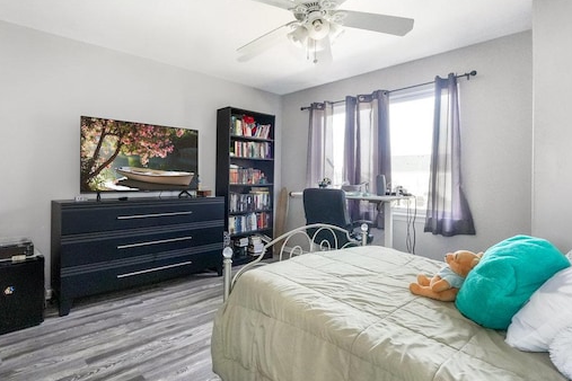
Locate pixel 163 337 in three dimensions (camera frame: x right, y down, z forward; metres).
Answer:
(-0.85, 1.00, 2.12)

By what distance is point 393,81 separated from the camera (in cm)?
361

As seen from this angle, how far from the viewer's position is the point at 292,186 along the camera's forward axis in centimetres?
464

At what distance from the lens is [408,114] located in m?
3.55

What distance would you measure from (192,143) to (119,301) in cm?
177

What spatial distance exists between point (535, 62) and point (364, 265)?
1.96 metres

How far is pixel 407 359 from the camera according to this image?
94cm

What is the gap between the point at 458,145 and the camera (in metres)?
3.14

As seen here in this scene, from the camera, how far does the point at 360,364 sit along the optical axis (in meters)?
1.02

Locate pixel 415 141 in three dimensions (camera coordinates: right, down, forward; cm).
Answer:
(140, -55, 350)

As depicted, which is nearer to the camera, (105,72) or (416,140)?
(105,72)

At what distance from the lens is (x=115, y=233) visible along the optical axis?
8.54 feet

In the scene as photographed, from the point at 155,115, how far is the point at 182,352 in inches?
96.0

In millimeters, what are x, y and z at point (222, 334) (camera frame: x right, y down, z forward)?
(-309, 684, 1513)

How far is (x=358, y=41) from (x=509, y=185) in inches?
74.1

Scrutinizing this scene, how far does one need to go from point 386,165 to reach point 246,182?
1.73m

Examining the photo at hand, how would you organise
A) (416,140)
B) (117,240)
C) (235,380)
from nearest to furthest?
(235,380) < (117,240) < (416,140)

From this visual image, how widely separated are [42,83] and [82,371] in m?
2.39

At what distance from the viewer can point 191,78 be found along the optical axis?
362cm

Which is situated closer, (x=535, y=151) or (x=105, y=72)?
(x=535, y=151)

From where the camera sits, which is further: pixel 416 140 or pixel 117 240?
pixel 416 140

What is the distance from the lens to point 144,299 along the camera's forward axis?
8.92 feet

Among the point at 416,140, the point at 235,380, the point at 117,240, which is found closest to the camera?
the point at 235,380
